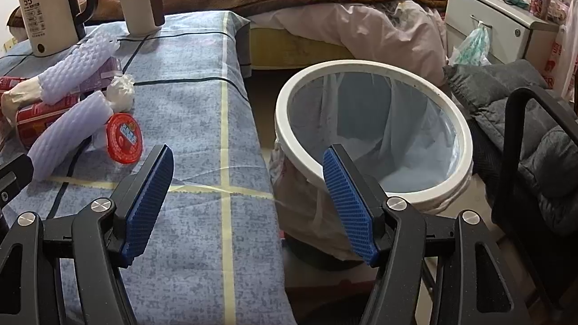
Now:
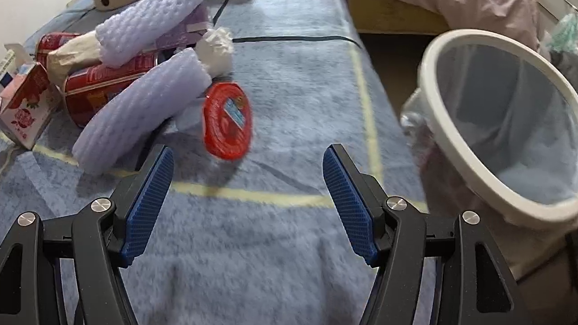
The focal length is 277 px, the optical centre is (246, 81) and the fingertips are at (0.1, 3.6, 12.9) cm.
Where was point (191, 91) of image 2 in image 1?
[100, 120]
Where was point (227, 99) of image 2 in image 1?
[122, 124]
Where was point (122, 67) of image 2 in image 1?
[56, 104]
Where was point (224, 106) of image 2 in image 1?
[120, 128]
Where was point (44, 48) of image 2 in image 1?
out of view
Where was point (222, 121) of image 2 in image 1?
[119, 138]
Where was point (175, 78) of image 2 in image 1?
[88, 110]
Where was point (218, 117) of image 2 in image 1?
[116, 135]
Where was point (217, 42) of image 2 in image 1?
[120, 86]
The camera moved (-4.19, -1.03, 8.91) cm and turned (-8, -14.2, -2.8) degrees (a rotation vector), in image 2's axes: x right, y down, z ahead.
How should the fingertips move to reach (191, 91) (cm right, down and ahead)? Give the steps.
Same point in image 1: (100, 120)
Lens distortion: too large to triangulate
Depth by eye ~ 16.6 cm
Right of the camera = (x - centre x) * depth / focal length = (191 - 246) * 16.6 / 277 = -3.3 cm
Down from the camera = (y - centre y) * depth / focal length = (91 - 81) * 16.6 / 277 = 0.6 cm
From the fingertips = (right, down, depth) - fingertips = (-3.3, 0.6, 16.6) - (0.1, 3.6, 12.9) = (-3.4, -3.0, 3.7) cm
Between the fingers? no
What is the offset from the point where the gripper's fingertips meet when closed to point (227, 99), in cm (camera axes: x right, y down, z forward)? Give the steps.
Same point in image 1: (122, 124)
Lens distortion: too large to triangulate
Depth by eye ~ 16.8 cm
Right of the camera = (x - centre x) * depth / focal length = (227 - 246) * 16.8 / 277 = -1.2 cm
Down from the camera = (y - centre y) * depth / focal length = (99 - 81) * 16.8 / 277 = 1.1 cm
From the fingertips = (right, down, depth) - fingertips = (-1.2, 1.1, 16.8) - (0.1, 3.6, 12.9) = (-1.3, -2.5, 3.9) cm
Between the fingers? no
